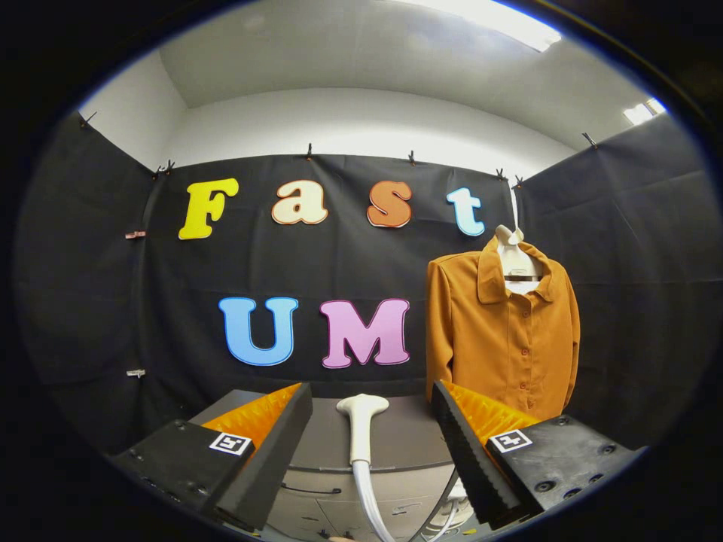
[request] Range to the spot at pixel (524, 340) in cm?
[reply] 41.9cm
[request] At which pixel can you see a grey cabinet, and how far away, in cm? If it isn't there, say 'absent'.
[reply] (405, 436), 35.3cm
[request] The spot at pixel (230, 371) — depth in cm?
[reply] 81.9cm
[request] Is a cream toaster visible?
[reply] No
